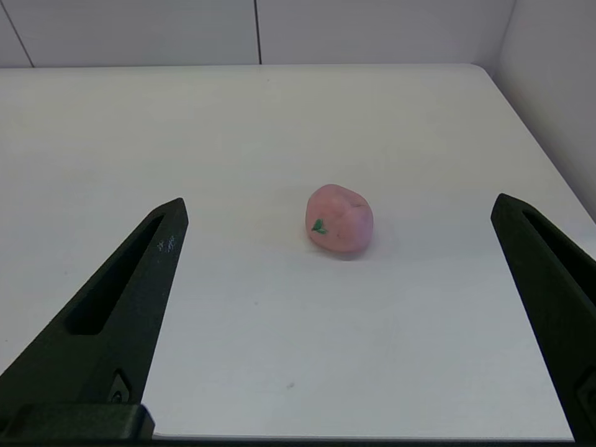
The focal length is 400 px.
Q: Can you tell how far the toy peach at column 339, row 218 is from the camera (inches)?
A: About 12.4in.
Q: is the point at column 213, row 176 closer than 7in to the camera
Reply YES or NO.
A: NO.
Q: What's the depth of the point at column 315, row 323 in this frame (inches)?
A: About 11.3in.
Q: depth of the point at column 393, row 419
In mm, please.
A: About 235mm.
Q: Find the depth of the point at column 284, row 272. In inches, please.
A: About 12.8in.
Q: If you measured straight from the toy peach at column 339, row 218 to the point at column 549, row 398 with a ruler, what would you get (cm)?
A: About 18.0cm.
